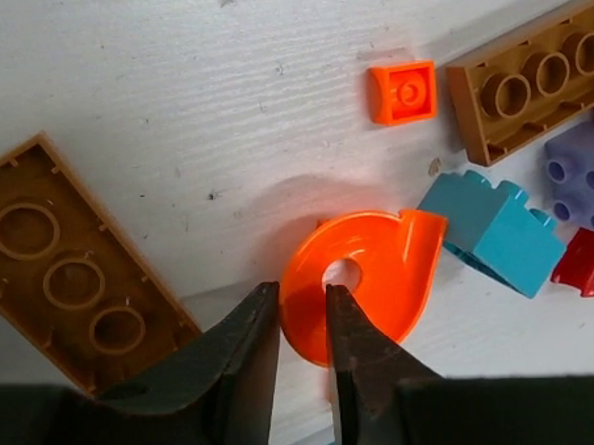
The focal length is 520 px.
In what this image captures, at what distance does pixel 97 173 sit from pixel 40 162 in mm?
16

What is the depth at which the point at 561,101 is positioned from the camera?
0.164 m

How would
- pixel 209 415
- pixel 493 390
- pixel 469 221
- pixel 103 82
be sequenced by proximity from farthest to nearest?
1. pixel 469 221
2. pixel 103 82
3. pixel 209 415
4. pixel 493 390

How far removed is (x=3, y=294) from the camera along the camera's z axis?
0.117 meters

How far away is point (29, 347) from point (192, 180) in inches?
2.35

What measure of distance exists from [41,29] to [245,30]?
46 millimetres

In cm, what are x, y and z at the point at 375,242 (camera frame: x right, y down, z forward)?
(2.3, 0.6, 14.7)

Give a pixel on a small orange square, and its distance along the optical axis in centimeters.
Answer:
(402, 92), 14.2 centimeters

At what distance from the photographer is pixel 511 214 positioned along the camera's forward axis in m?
0.139

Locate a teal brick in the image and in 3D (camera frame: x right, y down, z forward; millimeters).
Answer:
(493,229), at (54, 2, 138)

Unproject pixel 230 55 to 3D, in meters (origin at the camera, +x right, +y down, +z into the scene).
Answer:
(-0.017, -0.042, 0.131)

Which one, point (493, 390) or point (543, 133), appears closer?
point (493, 390)

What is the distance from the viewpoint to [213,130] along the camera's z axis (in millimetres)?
134

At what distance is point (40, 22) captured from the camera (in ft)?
0.377

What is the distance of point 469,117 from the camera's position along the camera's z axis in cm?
15.0

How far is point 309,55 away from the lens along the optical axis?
138 millimetres

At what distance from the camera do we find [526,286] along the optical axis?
147 mm

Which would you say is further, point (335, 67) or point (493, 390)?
point (335, 67)

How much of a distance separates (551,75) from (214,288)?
0.122 m
